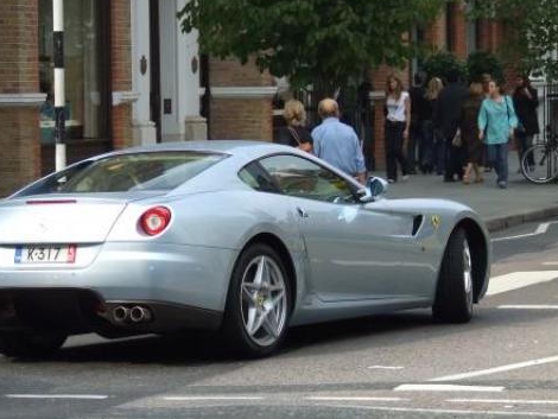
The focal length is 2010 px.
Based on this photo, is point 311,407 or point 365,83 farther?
point 365,83

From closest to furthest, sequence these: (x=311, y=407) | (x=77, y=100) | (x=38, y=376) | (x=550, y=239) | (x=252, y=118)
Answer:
(x=311, y=407), (x=38, y=376), (x=550, y=239), (x=77, y=100), (x=252, y=118)

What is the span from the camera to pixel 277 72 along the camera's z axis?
23633 millimetres

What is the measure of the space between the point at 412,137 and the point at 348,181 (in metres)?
21.6

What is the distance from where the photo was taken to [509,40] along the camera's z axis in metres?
33.1

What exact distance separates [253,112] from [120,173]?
768 inches

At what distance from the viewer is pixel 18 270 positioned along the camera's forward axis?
1125 centimetres

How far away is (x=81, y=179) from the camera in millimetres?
12121

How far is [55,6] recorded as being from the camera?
1800cm

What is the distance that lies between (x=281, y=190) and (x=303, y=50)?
36.1 ft

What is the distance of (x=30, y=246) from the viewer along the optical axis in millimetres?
11265

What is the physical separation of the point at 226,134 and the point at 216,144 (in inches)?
747

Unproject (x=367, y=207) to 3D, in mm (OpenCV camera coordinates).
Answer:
(570, -15, 12981)

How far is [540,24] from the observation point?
105 feet

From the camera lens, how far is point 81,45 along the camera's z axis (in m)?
26.8

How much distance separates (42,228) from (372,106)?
25.9m

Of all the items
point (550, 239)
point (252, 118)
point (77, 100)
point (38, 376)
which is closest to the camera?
point (38, 376)

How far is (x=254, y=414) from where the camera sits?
9.22m

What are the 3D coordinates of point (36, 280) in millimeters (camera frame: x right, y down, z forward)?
(-1351, 396, 11179)

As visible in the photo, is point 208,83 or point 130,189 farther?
point 208,83

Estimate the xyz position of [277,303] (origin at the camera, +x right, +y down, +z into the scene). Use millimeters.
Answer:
(-10, 549, 11789)

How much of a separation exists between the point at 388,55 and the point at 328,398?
13882 mm

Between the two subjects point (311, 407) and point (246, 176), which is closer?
point (311, 407)
